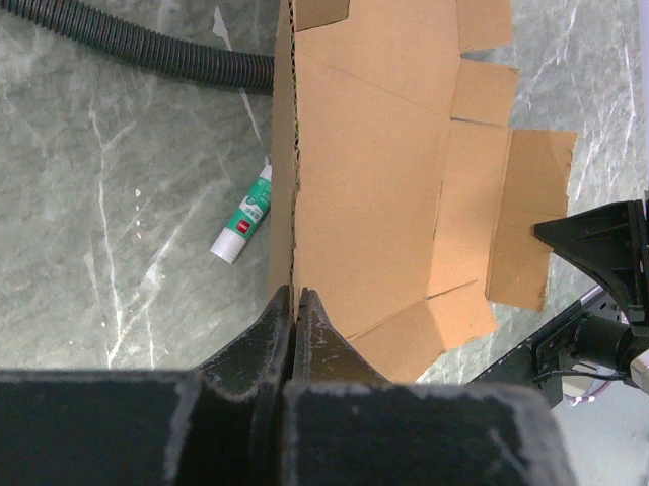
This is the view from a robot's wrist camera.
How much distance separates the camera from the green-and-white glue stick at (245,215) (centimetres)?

33.0 centimetres.

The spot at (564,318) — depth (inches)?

It's 23.4 inches away.

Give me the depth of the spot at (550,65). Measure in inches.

20.5 inches.

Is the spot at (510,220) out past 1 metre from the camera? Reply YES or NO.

NO

